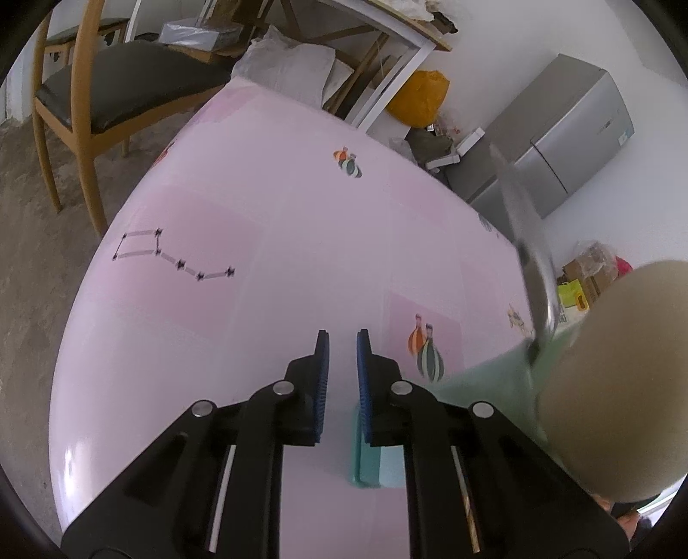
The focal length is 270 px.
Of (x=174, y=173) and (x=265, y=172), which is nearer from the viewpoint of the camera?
(x=174, y=173)

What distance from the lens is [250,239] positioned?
167mm

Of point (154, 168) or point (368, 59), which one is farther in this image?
point (368, 59)

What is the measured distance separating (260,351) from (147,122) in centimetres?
43.3

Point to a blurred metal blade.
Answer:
(522, 240)

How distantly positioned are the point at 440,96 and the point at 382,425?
1.806m

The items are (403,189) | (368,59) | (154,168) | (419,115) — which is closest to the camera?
(154,168)

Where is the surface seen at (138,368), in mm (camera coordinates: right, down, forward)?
(-100, 46, 93)

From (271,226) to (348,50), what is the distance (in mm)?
1656

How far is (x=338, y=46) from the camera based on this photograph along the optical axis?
3.789 feet

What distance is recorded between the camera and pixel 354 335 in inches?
6.79

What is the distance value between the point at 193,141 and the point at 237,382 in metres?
0.200

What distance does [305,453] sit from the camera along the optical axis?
116mm

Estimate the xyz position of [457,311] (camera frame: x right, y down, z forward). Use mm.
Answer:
(114, 38, 251)

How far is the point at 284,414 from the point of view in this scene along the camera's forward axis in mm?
68

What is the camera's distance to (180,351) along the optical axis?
11.0 cm

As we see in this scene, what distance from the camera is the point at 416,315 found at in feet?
0.706

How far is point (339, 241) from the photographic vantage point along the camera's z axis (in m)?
0.211
